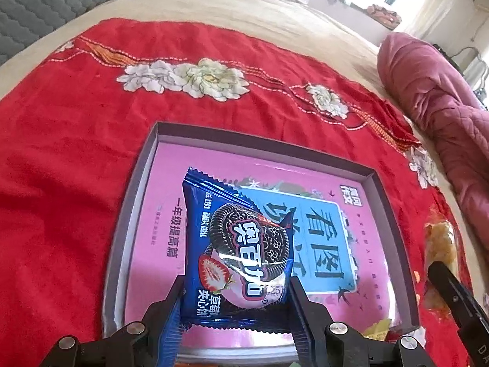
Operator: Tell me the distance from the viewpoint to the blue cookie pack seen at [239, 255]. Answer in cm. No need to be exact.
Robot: About 11 centimetres.
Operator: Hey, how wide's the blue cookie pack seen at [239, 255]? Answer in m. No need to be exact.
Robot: About 0.05 metres.
